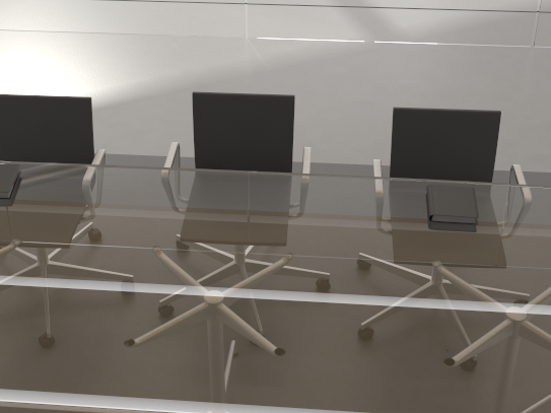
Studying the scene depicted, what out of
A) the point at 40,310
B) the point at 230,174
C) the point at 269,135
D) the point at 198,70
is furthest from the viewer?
the point at 198,70

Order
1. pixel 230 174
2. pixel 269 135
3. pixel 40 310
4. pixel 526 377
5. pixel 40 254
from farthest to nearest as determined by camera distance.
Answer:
1. pixel 269 135
2. pixel 230 174
3. pixel 40 254
4. pixel 40 310
5. pixel 526 377

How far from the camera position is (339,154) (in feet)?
15.7

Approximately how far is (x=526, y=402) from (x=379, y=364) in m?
0.39

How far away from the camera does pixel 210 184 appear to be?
3.25 metres

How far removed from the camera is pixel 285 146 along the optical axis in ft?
12.2

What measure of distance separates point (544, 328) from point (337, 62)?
3.28 metres

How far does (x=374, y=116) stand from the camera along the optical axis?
5.11 meters

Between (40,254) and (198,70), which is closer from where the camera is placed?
(40,254)

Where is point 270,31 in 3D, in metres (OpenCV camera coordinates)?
(-0.03, -1.16, 5.92)

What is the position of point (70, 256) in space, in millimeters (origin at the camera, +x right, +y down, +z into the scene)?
(-662, 159, 2909)

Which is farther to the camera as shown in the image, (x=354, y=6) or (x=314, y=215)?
(x=354, y=6)

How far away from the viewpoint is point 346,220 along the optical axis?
3076 mm

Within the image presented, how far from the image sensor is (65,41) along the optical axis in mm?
5913

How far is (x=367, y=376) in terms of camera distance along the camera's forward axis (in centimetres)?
250

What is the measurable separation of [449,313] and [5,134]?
6.57 feet

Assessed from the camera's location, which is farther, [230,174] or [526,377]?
[230,174]

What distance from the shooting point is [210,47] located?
5841 mm

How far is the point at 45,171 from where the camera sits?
10.9 ft

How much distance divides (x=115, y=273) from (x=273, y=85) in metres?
2.77

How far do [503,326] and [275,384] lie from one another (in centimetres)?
70

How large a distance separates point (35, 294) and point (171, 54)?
3248mm

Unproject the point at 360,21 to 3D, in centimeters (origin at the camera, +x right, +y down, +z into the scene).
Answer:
(56, -121, 583)
